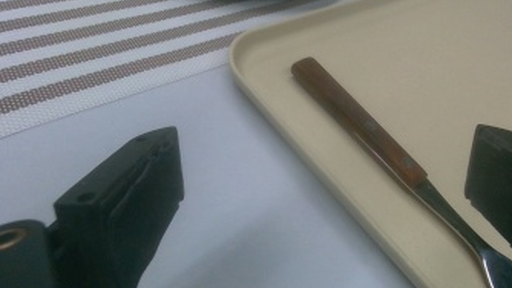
For the striped placemat located at (95,25) to end up at the wooden handle, does it shift right or left?

right

is the wooden handle down or up from the striped placemat located at (95,25) in the frame

down

In the camera's frame, what displacement brings the tray located at (471,48) to where the striped placemat located at (95,25) is? Give left/right, up/down and forward/back. In cm, please. A rough figure will do.

left: 28, up: 0, back: 6

Does the wooden handle have a width above 3.7 cm? (yes/no)

no

